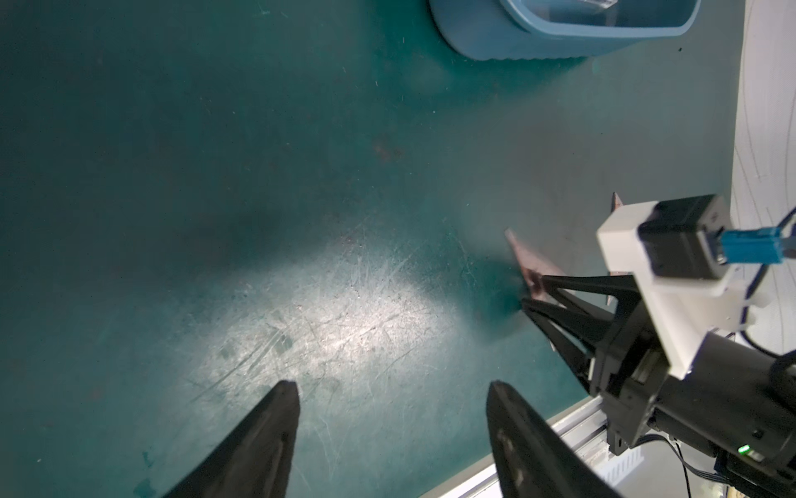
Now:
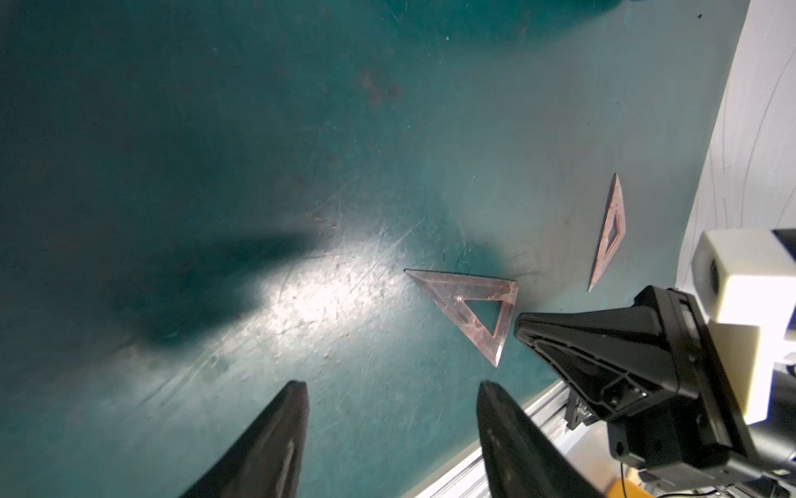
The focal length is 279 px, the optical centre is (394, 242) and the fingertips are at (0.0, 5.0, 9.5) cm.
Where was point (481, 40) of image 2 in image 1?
[463, 108]
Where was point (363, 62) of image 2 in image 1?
[375, 136]
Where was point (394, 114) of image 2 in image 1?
[399, 167]
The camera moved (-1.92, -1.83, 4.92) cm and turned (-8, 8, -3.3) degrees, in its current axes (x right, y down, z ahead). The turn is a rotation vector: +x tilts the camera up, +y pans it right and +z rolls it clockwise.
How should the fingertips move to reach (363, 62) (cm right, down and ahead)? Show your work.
Match in image 1: (375, 136)
Lens distortion: small
Corrected for the turn = (375, 136) rotated by (8, -8, 3.3) degrees = (340, 84)
Disparity in x = 340 − 363 = -23 px
Pixels from centre = 340 − 394 = -54 px
Depth = (focal length × move right − pixels from centre × move ahead) / disparity = (279 × (-1.92) − (-54) × 4.92) / (-23) = (-535.68 − (-265.68)) / (-23) = -270 / (-23) = 11.7 cm
Right of the camera ≈ -1.3 cm
Down from the camera ≈ -7.1 cm
From the fingertips = (right, down, depth) − fingertips = (-1.3, -7.1, 11.7) − (0.0, 5.0, 9.5) = (-1.3, -12.1, 2.2) cm
Would the fingertips close on that exact spot? no
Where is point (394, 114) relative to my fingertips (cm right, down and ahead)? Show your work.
Match in image 1: (399, 167)
Lens distortion: small
Corrected for the turn = (399, 167) rotated by (8, -8, 3.3) degrees = (365, 122)
Disparity in x = 365 − 394 = -29 px
Pixels from centre = 365 − 394 = -29 px
Depth = (focal length × move right − pixels from centre × move ahead) / disparity = (279 × (-1.92) − (-29) × 4.92) / (-29) = (-535.68 − (-142.68)) / (-29) = -393 / (-29) = 13.6 cm
Right of the camera ≈ 0.0 cm
Down from the camera ≈ -5.8 cm
From the fingertips = (right, down, depth) − fingertips = (0.0, -5.8, 13.6) − (0.0, 5.0, 9.5) = (0.0, -10.8, 4.1) cm
Would the fingertips close on that exact spot? no
